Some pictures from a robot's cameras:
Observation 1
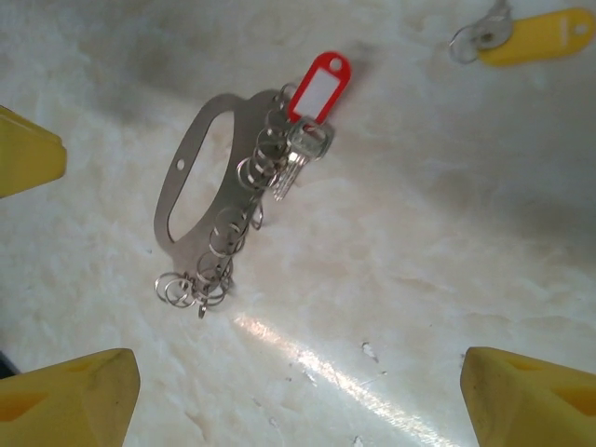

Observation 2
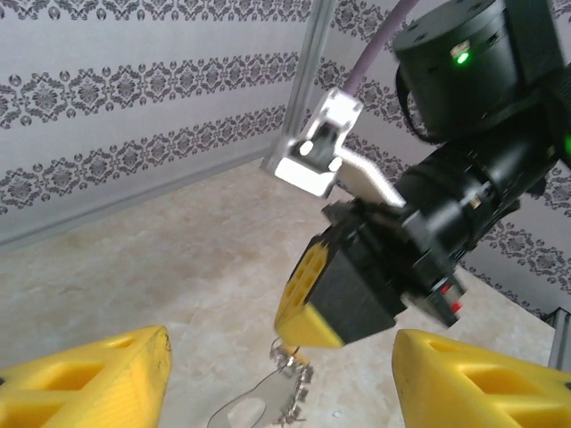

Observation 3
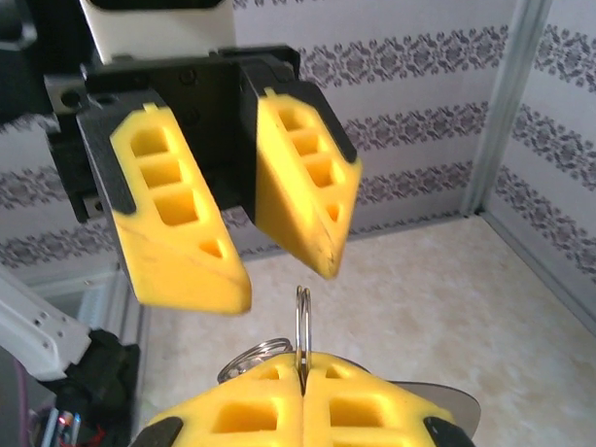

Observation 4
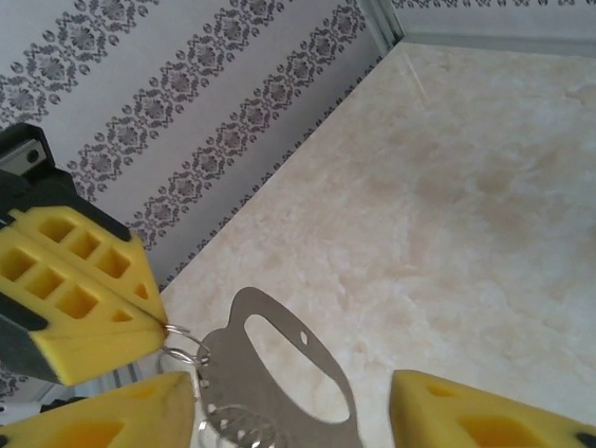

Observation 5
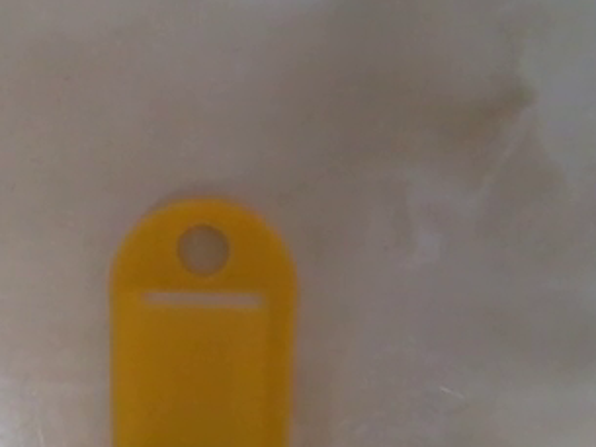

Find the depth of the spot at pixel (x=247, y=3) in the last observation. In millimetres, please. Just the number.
86
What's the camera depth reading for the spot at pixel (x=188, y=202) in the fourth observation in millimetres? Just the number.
757
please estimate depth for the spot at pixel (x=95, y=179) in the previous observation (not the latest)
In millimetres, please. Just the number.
658
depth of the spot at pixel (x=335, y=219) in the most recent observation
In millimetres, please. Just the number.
93
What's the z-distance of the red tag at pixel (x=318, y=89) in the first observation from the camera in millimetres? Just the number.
206
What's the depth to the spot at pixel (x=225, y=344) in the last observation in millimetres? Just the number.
93
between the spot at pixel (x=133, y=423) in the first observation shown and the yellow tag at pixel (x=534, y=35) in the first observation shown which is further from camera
spot at pixel (x=133, y=423) in the first observation shown
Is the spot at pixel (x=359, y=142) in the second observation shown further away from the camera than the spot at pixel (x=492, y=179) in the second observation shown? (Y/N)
Y
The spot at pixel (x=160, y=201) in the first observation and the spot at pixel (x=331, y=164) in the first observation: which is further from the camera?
spot at pixel (x=160, y=201) in the first observation
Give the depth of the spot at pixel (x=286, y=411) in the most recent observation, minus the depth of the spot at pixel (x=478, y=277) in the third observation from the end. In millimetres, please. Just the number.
-608
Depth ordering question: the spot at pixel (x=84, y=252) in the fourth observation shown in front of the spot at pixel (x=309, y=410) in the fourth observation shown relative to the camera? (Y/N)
Y
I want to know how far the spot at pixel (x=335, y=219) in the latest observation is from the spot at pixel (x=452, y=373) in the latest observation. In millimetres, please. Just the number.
26
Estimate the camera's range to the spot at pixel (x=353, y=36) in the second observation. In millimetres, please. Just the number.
769
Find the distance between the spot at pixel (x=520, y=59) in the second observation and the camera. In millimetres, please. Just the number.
178
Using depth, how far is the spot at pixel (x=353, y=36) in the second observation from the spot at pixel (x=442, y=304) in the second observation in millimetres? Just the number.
740
